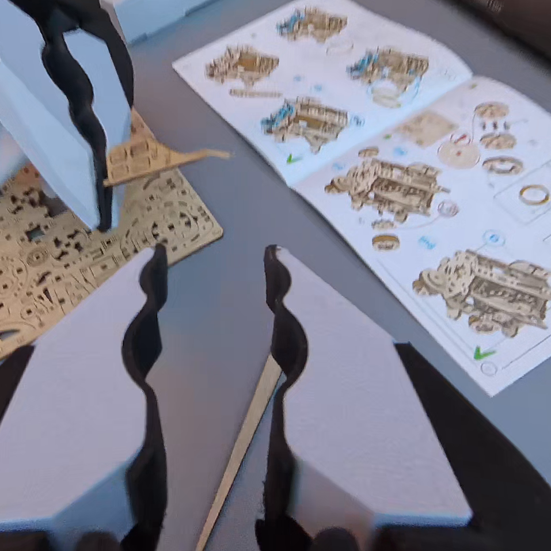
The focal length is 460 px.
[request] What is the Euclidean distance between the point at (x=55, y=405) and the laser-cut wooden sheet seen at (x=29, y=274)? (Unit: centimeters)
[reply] The distance of the point at (x=55, y=405) from the laser-cut wooden sheet seen at (x=29, y=274) is about 21.0 centimeters.
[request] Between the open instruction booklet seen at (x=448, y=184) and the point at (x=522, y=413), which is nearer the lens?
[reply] For the point at (x=522, y=413) versus the open instruction booklet seen at (x=448, y=184), closer to the camera is the point at (x=522, y=413).
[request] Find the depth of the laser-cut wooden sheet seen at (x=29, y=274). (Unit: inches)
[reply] The estimated depth of the laser-cut wooden sheet seen at (x=29, y=274) from the camera is 10.1 inches.
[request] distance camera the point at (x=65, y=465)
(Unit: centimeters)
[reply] Measured from the camera, the point at (x=65, y=465) is 6.6 centimeters away.
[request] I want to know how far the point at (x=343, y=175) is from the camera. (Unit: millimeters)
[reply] From the viewpoint of this photo, the point at (x=343, y=175) is 274 millimeters away.
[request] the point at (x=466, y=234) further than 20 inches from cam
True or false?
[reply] false
